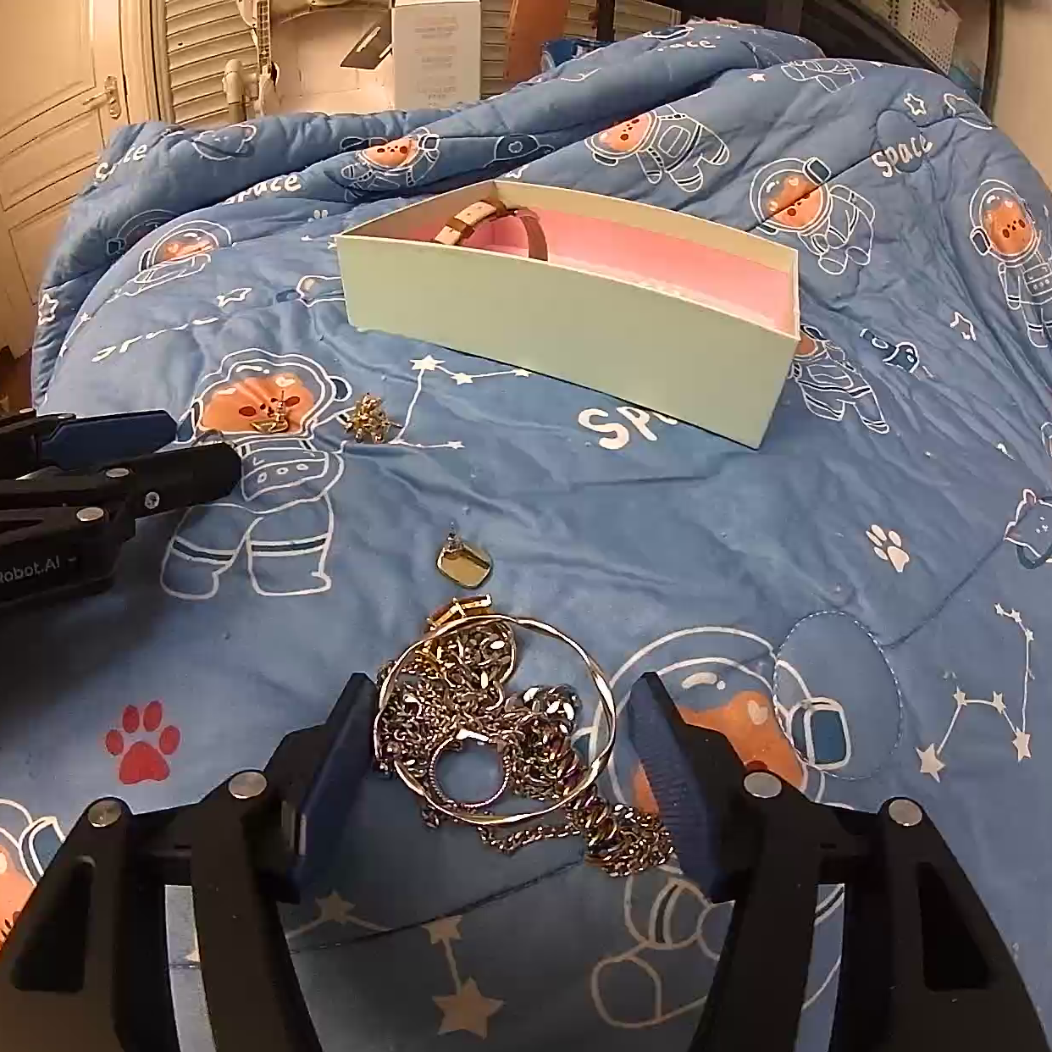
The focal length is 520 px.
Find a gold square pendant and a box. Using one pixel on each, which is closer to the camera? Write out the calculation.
Gold square pendant: at (466, 564), depth ≈ 14.2 cm
Box: at (563, 314), depth ≈ 18.0 cm
Depths: 14.2 < 18.0
Answer: gold square pendant
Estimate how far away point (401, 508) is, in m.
0.152
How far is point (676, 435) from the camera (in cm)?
18.2
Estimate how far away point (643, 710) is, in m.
0.109
